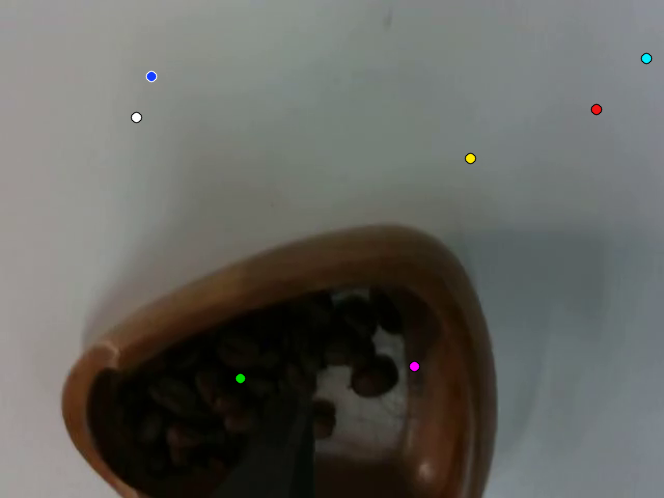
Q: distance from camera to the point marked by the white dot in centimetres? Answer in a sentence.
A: From the viewpoint of this photo, the point marked by the white dot is 14.7 cm away.
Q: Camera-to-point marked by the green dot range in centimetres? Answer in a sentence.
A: From where the picture was taken, the point marked by the green dot is about 15.2 cm away.
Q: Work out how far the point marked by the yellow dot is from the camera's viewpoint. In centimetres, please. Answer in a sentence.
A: The camera sees the point marked by the yellow dot at a depth of 14.8 cm.
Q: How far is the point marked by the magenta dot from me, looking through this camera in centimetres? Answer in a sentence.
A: The point marked by the magenta dot has a depth from the camera of 15.5 cm.
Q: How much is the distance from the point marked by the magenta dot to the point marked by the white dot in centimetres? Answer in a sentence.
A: As the crow flies, the point marked by the magenta dot to the point marked by the white dot is 8.9 cm.
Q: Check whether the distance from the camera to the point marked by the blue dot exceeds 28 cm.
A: no
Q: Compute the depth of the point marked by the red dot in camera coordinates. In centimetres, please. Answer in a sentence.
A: From the lens, the point marked by the red dot is about 14.6 cm away.
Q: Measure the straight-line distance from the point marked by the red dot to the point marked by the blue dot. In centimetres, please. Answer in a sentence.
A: distance from the point marked by the red dot to the point marked by the blue dot is roughly 10.2 cm
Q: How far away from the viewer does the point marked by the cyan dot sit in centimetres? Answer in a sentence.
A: The z-distance from the camera to the point marked by the cyan dot is 14.3 cm.
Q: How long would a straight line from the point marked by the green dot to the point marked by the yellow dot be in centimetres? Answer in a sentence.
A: Measured point to point, the point marked by the green dot and the point marked by the yellow dot are 7.6 cm apart.
